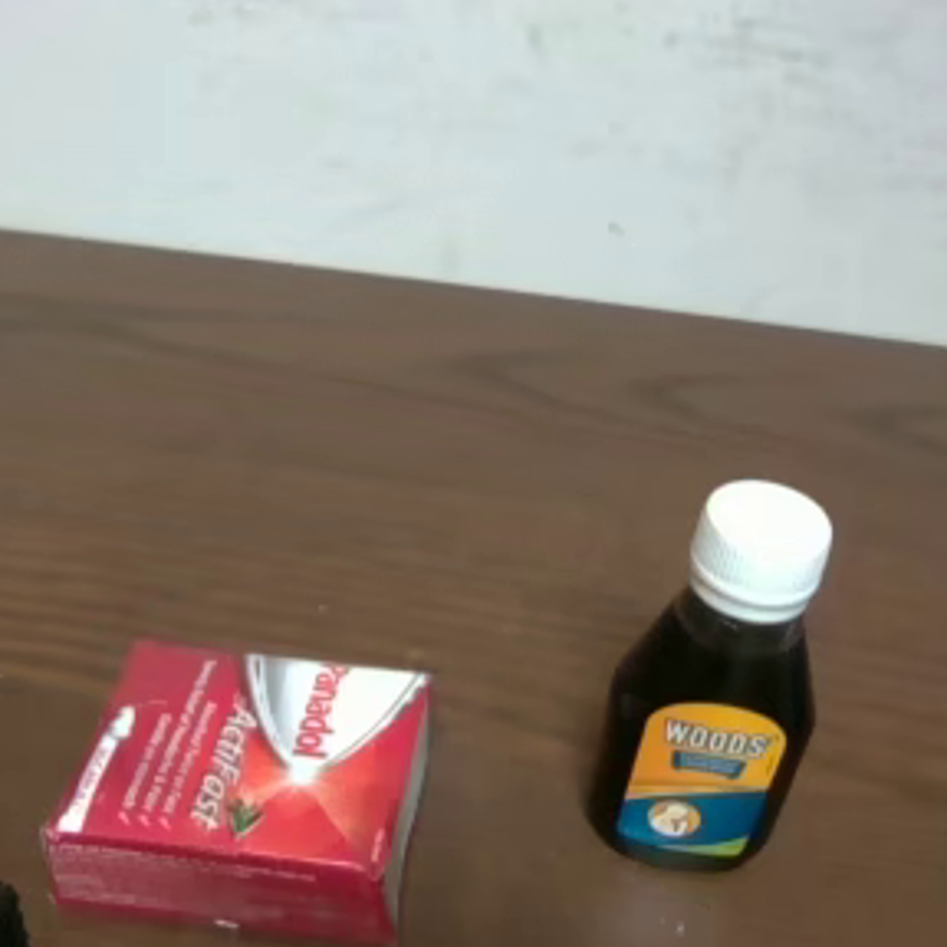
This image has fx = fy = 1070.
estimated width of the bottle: 45 mm
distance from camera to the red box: 261 mm
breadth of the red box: 83 mm
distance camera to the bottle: 262 mm
